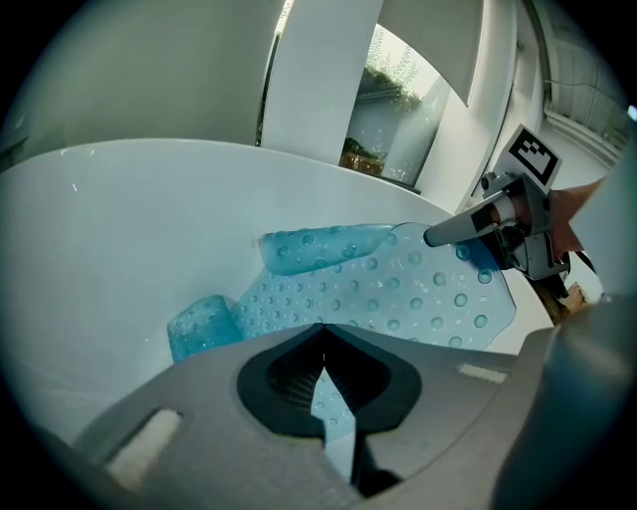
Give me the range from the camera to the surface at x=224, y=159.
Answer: 21.9cm
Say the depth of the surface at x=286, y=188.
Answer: 29.8cm
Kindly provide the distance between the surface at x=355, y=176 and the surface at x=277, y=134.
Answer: 20.4cm
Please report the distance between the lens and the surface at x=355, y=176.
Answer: 33.7cm
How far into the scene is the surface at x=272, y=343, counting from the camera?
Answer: 7.6cm
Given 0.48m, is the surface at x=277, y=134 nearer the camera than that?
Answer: Yes
